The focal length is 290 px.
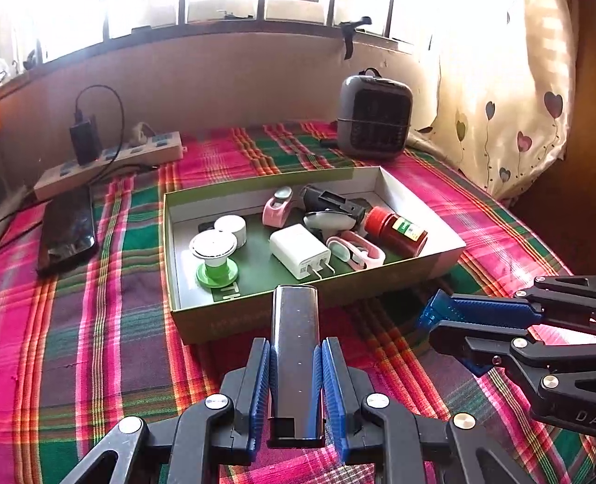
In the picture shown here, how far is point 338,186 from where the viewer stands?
12.60 inches

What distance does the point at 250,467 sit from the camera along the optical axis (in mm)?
116

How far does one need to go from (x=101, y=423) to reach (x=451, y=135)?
0.79 metres

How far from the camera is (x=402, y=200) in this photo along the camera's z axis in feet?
0.98

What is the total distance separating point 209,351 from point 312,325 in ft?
0.28

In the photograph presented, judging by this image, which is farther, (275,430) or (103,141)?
(103,141)

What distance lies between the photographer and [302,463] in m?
0.12

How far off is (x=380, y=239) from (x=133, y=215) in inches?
10.16

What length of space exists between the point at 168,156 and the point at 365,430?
0.43 metres

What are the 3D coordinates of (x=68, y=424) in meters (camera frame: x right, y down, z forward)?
(-0.150, 0.112, 0.111)

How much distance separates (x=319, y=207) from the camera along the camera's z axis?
11.04 inches

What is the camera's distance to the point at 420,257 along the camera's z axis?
0.20 meters

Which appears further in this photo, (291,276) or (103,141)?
(103,141)

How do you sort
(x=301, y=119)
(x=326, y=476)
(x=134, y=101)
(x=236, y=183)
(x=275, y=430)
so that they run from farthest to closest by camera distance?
(x=301, y=119)
(x=134, y=101)
(x=236, y=183)
(x=326, y=476)
(x=275, y=430)

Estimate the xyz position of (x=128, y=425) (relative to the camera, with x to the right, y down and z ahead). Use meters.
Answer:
(-0.047, 0.049, 0.057)

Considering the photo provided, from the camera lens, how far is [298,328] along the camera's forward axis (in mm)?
124

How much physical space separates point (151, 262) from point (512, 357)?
26.2 centimetres

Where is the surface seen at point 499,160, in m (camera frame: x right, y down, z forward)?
(0.457, -0.199, 0.517)

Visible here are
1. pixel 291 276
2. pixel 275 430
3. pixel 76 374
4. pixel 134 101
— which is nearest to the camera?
pixel 275 430

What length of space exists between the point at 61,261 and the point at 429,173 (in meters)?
0.52

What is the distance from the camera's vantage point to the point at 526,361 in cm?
8.3

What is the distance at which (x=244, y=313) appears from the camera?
0.547 ft

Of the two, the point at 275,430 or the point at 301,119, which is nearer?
the point at 275,430
